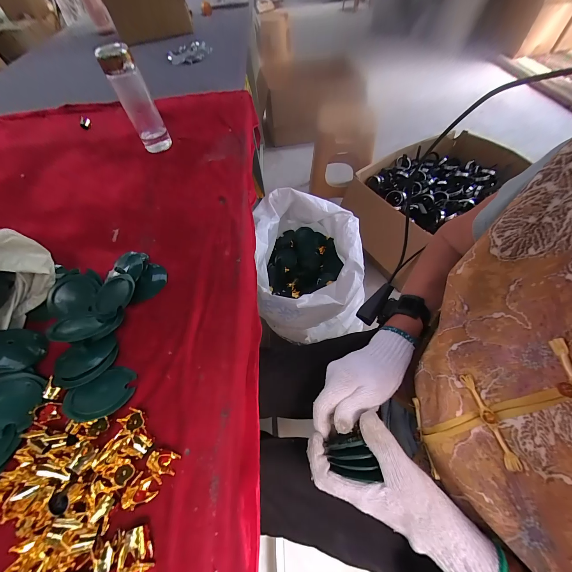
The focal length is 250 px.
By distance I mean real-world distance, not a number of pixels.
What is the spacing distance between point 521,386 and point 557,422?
35 mm

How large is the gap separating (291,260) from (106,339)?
2.008ft

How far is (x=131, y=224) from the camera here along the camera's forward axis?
515mm

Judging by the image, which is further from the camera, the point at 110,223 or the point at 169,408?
the point at 110,223

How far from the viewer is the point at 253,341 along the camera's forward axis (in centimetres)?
43.3

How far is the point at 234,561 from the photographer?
0.820 ft

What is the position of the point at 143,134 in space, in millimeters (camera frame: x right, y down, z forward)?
(-357, -380, 628)

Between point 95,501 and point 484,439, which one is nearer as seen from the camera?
point 484,439

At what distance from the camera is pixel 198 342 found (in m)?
0.358

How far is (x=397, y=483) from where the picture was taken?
24.1 cm

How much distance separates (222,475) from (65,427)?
191mm

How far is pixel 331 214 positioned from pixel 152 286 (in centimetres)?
52.8

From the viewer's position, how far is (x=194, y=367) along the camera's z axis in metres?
0.338

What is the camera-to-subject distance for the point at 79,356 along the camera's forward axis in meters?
0.343

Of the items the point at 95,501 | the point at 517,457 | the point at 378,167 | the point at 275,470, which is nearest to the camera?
the point at 517,457

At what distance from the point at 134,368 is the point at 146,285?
0.137m

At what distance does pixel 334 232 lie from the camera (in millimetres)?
757

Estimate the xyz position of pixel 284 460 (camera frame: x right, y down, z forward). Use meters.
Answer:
(-0.002, 0.248, 0.355)

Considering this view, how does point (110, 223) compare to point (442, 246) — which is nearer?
point (442, 246)

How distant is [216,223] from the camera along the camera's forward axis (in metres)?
0.497

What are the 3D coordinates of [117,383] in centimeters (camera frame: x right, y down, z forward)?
(-22.0, 12.8, 32.7)

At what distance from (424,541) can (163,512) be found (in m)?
0.258

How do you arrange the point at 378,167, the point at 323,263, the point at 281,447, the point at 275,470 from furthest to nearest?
the point at 378,167 → the point at 323,263 → the point at 281,447 → the point at 275,470
